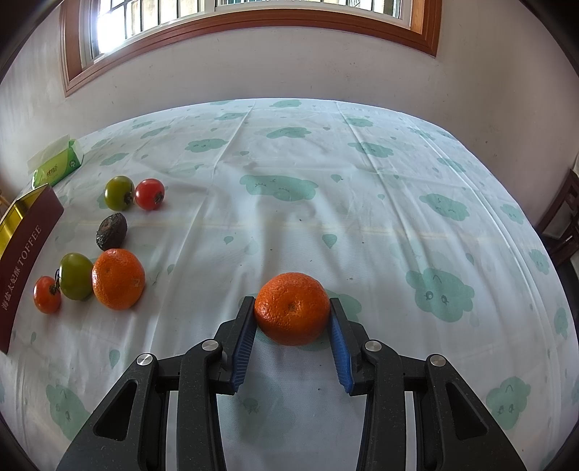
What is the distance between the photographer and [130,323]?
0.113m

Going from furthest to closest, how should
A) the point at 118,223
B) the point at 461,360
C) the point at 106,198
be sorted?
the point at 106,198 → the point at 118,223 → the point at 461,360

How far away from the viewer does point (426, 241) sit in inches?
6.55

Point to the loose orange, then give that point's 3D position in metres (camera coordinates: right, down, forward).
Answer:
[118,278], at (-0.104, 0.020, 0.105)

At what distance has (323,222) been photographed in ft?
0.579

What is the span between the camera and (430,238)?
6.65 inches

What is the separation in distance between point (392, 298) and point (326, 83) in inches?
27.91

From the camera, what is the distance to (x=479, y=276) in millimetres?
143

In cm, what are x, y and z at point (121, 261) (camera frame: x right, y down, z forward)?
(-10.6, 1.0, 11.0)

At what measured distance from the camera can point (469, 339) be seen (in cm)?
10.9

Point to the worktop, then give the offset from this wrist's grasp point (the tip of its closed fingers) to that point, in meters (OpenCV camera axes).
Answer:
[326,188], offset (0.033, -0.090, 0.076)

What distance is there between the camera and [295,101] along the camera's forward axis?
1.387 feet

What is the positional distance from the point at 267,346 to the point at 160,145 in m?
0.336

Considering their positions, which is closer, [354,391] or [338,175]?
[354,391]

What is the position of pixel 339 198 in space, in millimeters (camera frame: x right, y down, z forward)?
(45, -43, 197)

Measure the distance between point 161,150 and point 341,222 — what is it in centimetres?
28.4

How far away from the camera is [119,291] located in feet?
0.344

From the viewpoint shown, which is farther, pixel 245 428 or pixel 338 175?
pixel 338 175

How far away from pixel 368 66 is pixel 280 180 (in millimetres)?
645

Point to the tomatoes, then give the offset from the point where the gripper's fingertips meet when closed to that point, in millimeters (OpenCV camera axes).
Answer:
(149, 194), offset (-130, -83, 41)
